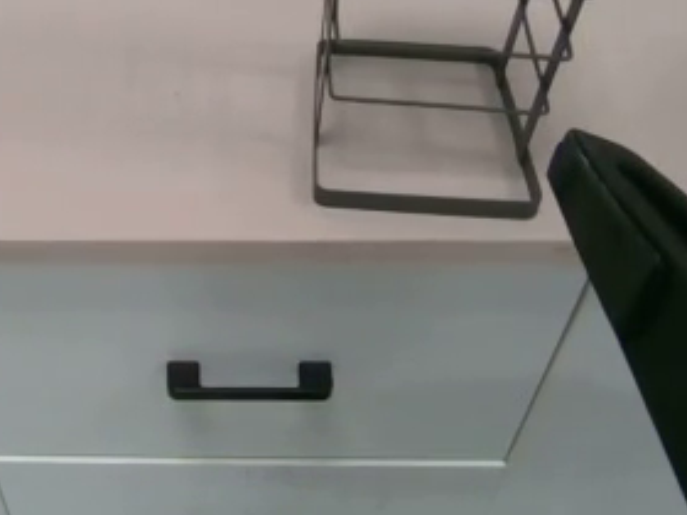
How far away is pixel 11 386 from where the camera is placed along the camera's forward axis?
1.619ft

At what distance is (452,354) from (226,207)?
0.587 ft

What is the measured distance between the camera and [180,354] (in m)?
0.49

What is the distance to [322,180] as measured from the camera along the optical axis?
44.5cm

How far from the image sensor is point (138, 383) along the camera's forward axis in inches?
19.90

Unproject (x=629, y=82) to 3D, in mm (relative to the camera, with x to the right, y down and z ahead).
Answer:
(178, -113, 550)

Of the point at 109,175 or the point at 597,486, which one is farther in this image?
the point at 597,486

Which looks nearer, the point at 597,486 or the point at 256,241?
the point at 256,241

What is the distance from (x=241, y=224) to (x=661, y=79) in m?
0.30

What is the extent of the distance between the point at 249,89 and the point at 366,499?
326mm

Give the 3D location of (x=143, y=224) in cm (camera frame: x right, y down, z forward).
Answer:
(-10.4, -1.7, 40.9)

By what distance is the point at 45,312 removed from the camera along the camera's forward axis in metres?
0.45

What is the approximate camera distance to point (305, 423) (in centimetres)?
55.5

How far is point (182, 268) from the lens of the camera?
1.431ft

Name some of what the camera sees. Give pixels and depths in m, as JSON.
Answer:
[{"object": "drawers", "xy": [249, 371], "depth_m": 0.509}]

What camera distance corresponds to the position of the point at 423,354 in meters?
0.52

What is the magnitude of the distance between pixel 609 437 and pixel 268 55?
0.35m
